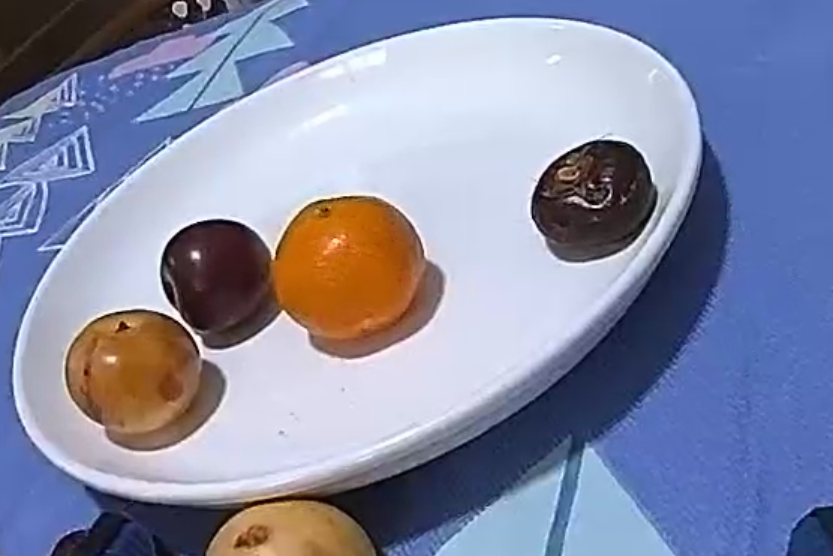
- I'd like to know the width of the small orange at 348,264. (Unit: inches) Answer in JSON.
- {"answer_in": 1.9}
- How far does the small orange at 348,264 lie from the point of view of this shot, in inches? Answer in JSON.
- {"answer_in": 10.9}
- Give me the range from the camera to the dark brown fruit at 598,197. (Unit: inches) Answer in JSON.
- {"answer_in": 10.9}
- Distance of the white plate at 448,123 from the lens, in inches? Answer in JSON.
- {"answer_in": 15.2}
